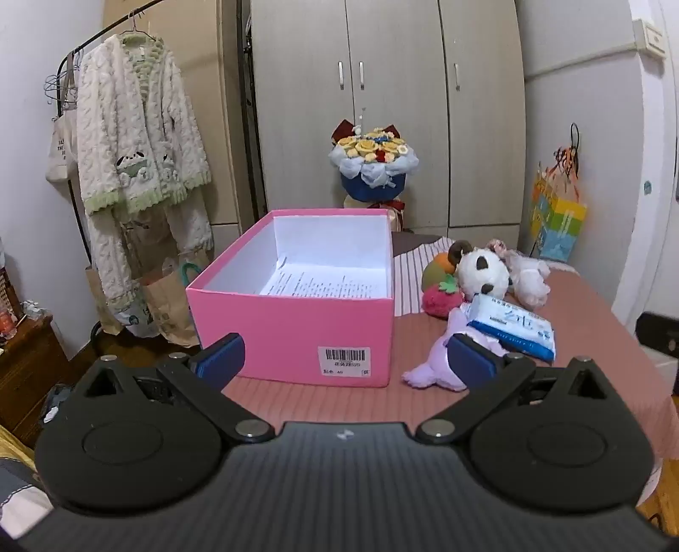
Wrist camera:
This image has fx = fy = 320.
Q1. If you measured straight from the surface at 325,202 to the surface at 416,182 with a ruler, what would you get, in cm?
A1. Approximately 35.6 cm

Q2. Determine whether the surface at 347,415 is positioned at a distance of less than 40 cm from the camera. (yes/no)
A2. Yes

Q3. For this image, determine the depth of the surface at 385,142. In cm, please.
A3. Approximately 89.1 cm

